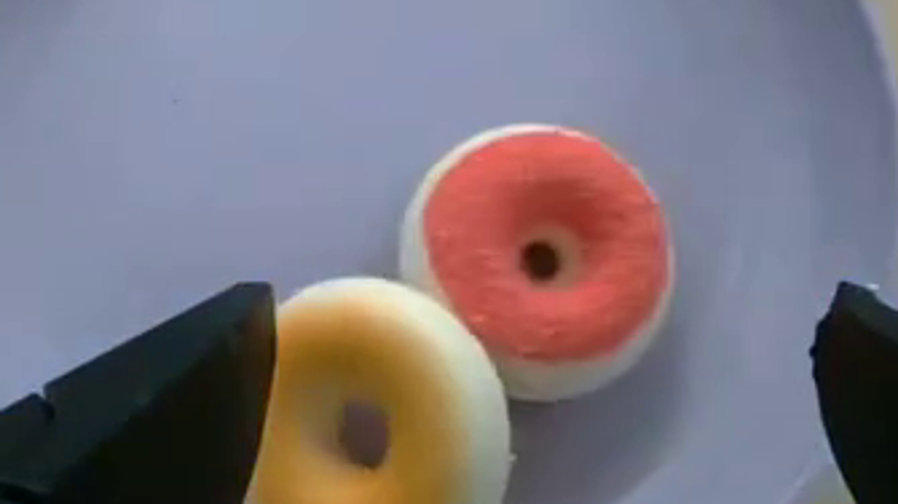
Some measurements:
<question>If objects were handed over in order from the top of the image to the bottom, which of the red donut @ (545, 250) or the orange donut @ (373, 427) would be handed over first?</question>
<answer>The red donut</answer>
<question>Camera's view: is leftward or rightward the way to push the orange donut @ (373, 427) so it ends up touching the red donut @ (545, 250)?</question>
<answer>Rightward</answer>
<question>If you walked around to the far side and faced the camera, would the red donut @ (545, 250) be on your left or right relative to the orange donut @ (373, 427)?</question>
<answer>Left</answer>
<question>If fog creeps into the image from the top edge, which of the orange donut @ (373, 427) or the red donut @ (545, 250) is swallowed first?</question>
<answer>The red donut</answer>
